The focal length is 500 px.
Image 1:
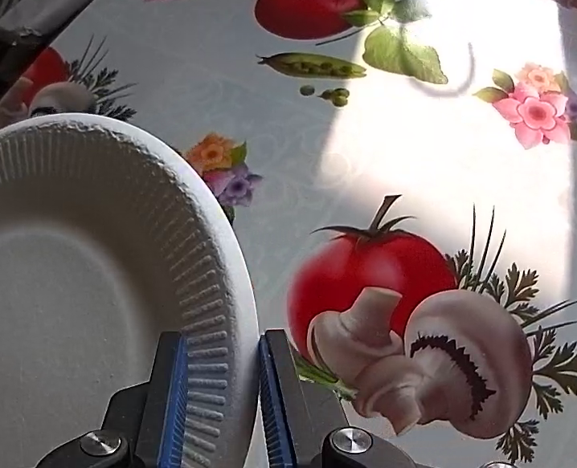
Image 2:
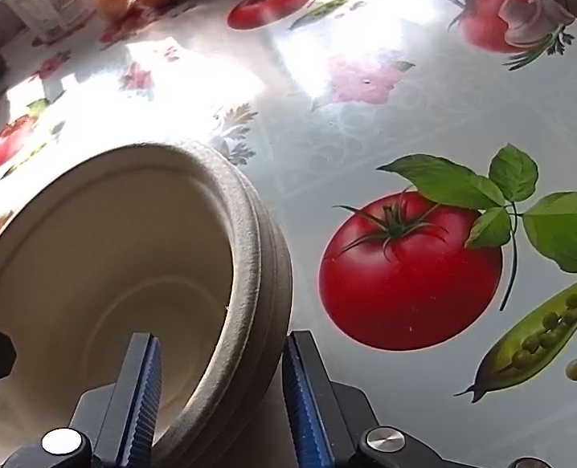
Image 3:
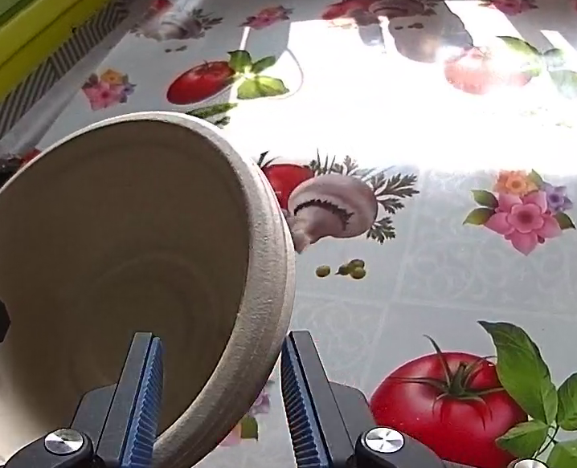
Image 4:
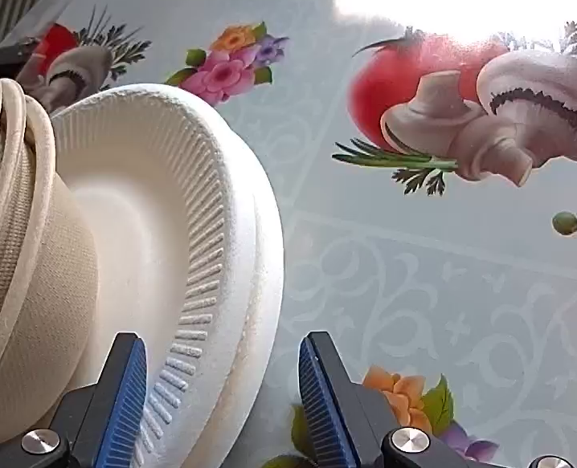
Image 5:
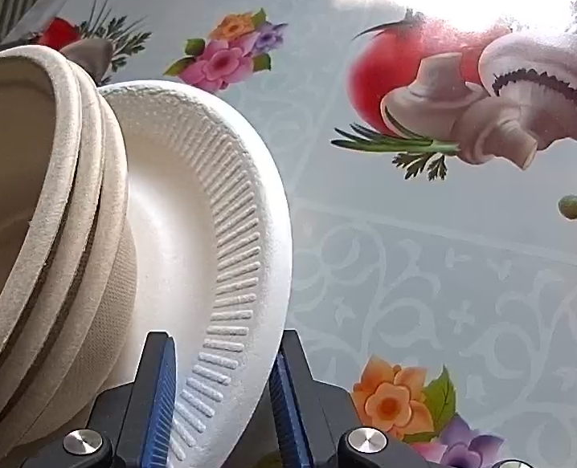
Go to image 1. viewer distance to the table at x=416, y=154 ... 21.3 cm
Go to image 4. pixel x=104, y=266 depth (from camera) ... 15.8 cm
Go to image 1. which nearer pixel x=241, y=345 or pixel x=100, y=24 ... Pixel x=241, y=345
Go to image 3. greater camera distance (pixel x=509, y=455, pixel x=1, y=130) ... Pixel x=1, y=130
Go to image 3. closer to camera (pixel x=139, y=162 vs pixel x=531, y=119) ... Pixel x=139, y=162
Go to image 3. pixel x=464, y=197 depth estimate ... 26.0 cm
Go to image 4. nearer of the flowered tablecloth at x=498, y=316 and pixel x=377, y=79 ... The flowered tablecloth at x=498, y=316
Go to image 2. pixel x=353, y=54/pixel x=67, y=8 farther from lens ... Pixel x=67, y=8
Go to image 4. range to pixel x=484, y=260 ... 13.1 cm
